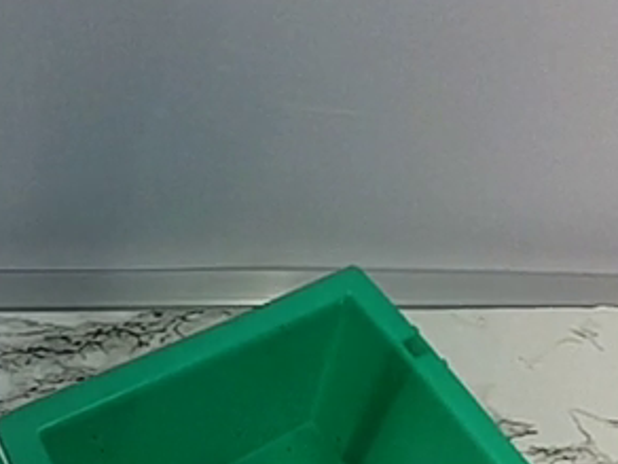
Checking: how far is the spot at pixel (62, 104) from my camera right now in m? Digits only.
0.261
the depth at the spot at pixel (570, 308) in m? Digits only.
0.338
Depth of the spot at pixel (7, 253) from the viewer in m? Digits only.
0.314
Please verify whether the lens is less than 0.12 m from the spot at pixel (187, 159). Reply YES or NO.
NO
